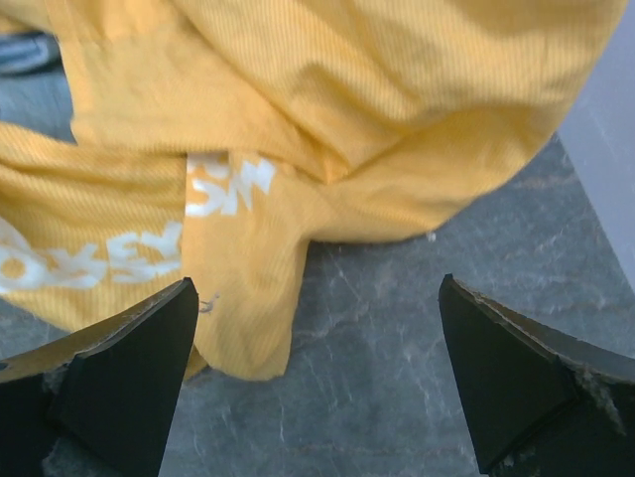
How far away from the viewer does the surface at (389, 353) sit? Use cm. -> 23.6
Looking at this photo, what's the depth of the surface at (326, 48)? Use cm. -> 21.4
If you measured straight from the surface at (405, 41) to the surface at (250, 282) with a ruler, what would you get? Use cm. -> 13.1
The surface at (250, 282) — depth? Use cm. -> 19.4
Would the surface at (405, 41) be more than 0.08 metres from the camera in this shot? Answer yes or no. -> yes
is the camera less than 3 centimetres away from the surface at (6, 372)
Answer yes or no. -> no
